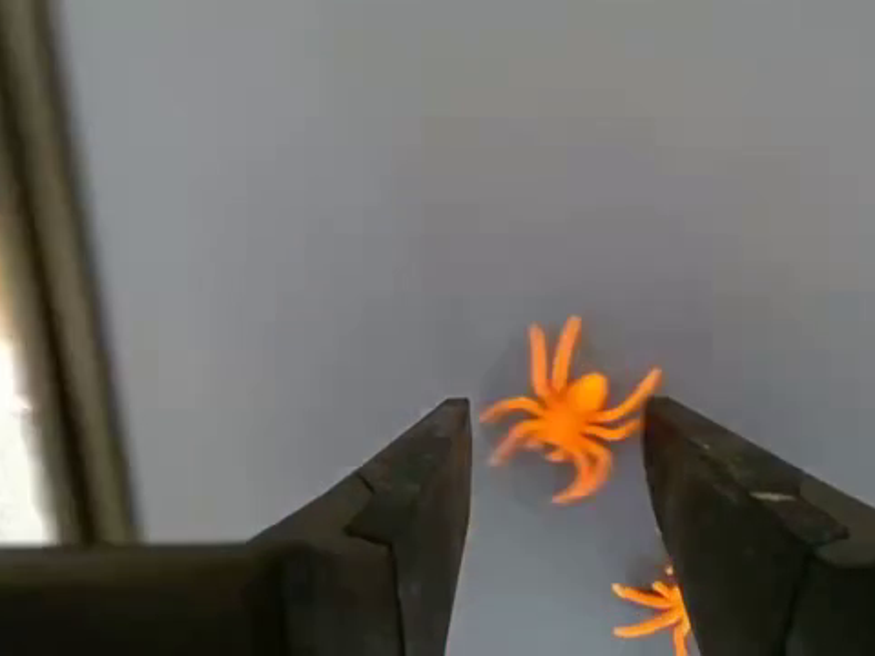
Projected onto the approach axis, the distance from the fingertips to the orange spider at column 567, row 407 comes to 1 centimetre.
